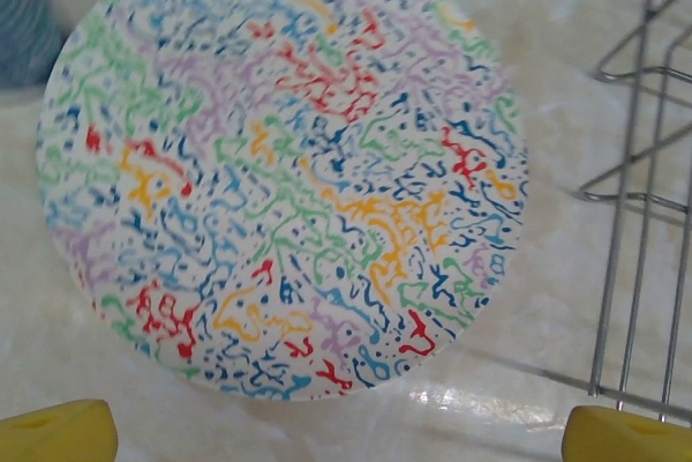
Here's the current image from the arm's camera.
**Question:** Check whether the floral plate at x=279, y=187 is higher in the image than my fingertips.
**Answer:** Yes

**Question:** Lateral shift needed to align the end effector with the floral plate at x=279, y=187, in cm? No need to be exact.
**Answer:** Left 3 cm

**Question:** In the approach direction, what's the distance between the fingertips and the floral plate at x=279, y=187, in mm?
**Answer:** 161 mm

